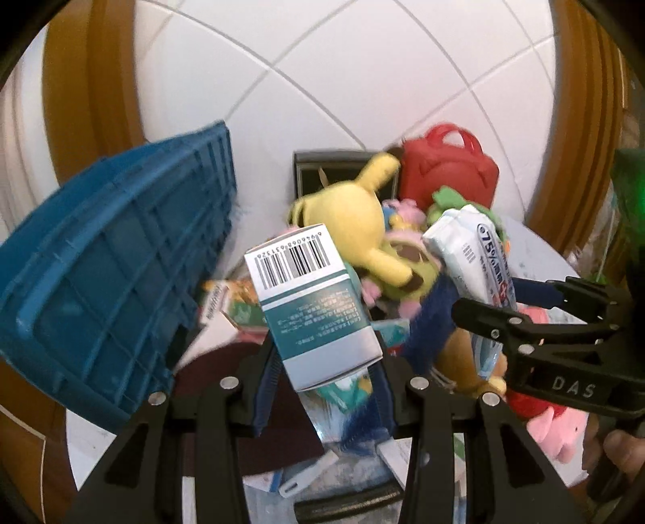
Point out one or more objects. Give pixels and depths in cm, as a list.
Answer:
- blue plastic crate [117,266]: 17.4 cm

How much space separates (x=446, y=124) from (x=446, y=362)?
59.0 centimetres

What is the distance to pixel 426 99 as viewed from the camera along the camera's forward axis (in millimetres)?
556

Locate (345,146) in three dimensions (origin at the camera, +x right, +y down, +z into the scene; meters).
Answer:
(0.068, -0.375, 0.664)

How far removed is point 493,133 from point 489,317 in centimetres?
86.0

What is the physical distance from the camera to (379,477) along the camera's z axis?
0.762ft

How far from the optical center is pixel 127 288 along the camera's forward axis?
0.188 meters

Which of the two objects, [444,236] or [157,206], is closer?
[444,236]

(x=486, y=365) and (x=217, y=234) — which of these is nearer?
(x=486, y=365)

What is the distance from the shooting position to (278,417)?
0.250 m

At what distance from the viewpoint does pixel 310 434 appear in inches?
9.52

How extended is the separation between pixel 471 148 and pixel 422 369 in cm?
59.5

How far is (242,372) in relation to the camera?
0.271 feet

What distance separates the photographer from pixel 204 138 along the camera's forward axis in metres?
0.355

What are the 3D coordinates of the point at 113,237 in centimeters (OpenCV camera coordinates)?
(-19.2, -3.3, 16.5)

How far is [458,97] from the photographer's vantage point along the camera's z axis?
53.8 centimetres

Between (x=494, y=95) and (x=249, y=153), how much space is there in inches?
32.78

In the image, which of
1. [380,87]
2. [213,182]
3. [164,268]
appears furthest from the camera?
[380,87]
